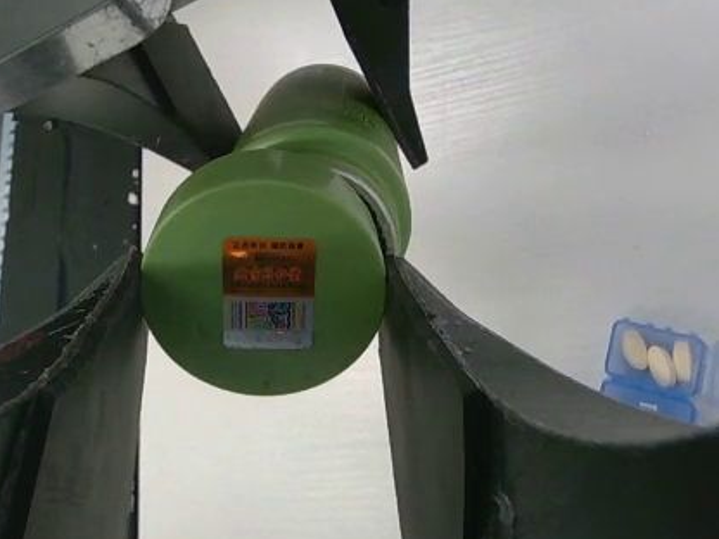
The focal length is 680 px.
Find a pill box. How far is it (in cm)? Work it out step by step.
Position in the image: (623, 361)
Edges: (648, 390), (664, 326)
Span in pixels = √((664 - 648)² + (390 - 326)²) = 66 px
Actual span ≈ 3.1 cm
Depth = focal length × actual span / span in pixels = 680 × 3.1 / 66 = 31.9 cm
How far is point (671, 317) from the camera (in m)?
0.33
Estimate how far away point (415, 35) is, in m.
0.42
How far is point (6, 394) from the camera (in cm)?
7.7
